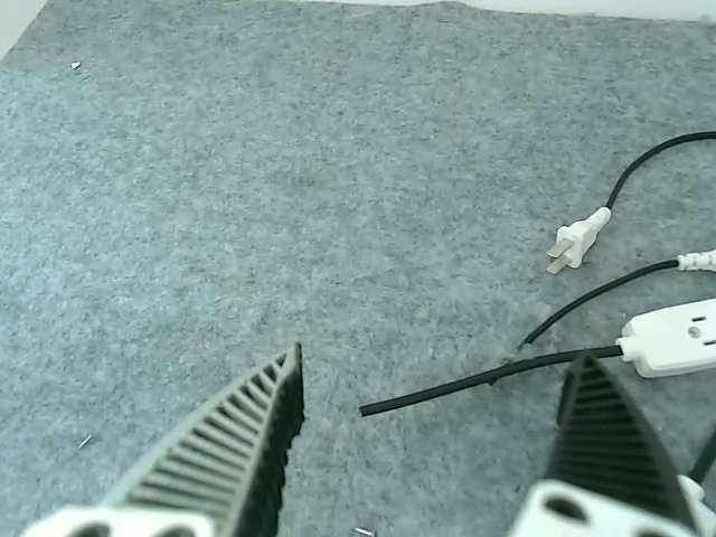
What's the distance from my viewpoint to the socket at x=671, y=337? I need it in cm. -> about 24.0 centimeters
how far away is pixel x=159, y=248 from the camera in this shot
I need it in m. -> about 0.323 meters
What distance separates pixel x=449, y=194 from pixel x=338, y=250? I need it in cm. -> about 7.9 centimeters
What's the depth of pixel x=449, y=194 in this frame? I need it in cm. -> about 31.8 centimeters
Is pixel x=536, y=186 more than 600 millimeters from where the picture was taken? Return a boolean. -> false
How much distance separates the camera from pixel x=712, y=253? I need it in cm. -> about 26.7 centimeters
